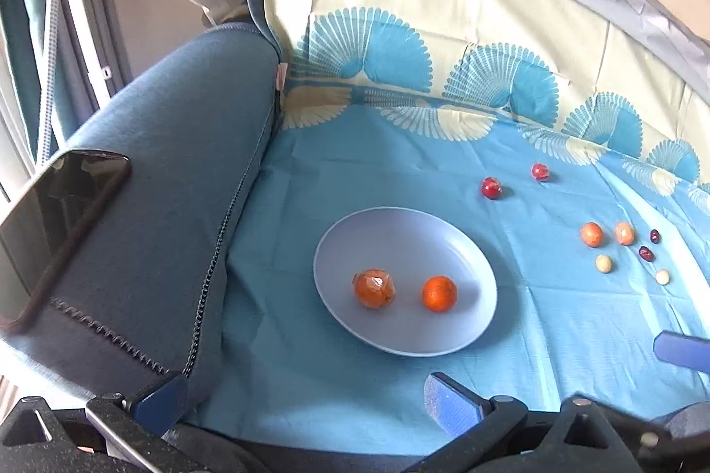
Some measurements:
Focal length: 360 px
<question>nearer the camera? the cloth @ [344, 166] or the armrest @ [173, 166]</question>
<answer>the armrest</answer>
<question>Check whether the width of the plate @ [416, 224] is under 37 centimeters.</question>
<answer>yes</answer>
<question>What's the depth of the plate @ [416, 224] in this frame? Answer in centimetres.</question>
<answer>41.8 centimeters</answer>
